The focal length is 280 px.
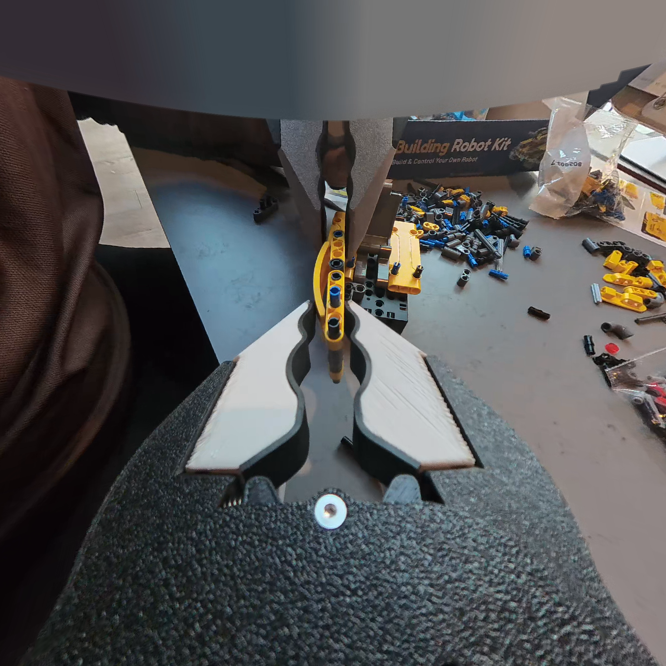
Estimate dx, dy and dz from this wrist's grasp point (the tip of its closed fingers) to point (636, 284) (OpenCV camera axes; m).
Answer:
(0.284, -0.031, 0.108)

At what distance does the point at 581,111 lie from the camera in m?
0.307

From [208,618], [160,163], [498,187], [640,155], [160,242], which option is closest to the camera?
[208,618]

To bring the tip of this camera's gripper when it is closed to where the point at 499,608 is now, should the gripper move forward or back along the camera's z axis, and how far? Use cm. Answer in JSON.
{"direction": "back", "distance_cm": 11.2}

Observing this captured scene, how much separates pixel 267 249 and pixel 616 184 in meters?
0.374

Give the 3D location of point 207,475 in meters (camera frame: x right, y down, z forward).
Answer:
(-0.027, 0.031, 0.061)

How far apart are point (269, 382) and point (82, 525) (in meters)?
0.235

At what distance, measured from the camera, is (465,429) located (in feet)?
0.236

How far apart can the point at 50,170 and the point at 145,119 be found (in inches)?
5.76

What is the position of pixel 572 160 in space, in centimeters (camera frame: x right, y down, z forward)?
(24.8, -17.9, 28.9)

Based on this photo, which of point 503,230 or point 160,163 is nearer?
point 503,230

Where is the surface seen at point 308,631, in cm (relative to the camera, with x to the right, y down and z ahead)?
(-0.3, 4.1, 3.9)

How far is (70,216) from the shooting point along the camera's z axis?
0.689 feet

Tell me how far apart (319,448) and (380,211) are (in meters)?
0.167

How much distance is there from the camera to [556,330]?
0.227 meters

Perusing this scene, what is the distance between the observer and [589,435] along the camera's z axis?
0.597 feet

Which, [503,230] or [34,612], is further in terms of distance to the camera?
[503,230]

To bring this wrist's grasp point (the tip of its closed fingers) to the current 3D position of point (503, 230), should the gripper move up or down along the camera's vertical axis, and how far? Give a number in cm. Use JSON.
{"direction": "up", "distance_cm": 8.9}

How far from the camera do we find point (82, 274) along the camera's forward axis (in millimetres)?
207

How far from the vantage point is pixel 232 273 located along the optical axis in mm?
230

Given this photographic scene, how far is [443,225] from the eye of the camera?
27.8 centimetres

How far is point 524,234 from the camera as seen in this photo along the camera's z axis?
29.4 cm

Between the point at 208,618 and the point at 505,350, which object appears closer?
the point at 208,618

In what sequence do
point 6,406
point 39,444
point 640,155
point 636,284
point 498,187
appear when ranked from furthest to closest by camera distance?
point 640,155
point 498,187
point 636,284
point 39,444
point 6,406

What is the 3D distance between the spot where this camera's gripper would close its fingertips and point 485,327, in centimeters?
14.1

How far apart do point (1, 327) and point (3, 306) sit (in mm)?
13

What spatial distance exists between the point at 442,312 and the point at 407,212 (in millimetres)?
123
